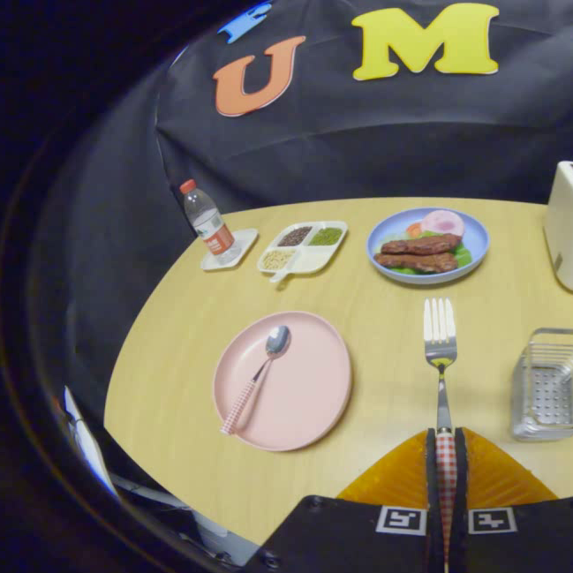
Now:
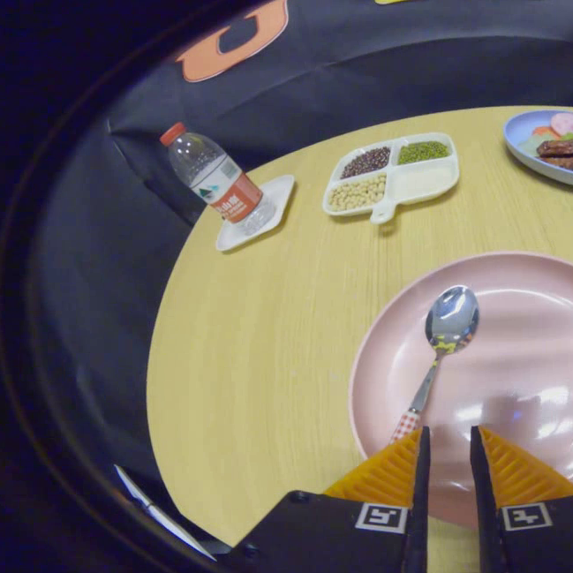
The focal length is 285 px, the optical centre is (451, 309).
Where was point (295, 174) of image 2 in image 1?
[260, 229]
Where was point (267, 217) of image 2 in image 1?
[233, 256]
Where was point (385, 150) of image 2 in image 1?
[308, 230]
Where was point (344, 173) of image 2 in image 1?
[280, 242]
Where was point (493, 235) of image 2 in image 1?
[322, 303]
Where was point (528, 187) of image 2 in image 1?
[366, 275]
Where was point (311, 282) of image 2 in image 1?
[236, 306]
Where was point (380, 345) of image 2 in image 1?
[242, 344]
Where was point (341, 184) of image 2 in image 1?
[273, 250]
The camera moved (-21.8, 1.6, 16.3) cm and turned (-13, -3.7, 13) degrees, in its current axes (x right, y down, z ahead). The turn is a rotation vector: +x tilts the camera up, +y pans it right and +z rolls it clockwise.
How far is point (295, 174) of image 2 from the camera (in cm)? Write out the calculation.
Match in image 1: (260, 229)
Lens distortion: too large to triangulate
Depth by eye ≈ 37.0 cm
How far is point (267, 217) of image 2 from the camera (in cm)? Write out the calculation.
Match in image 1: (233, 256)
Lens distortion: too large to triangulate
Depth by eye ≈ 30.2 cm
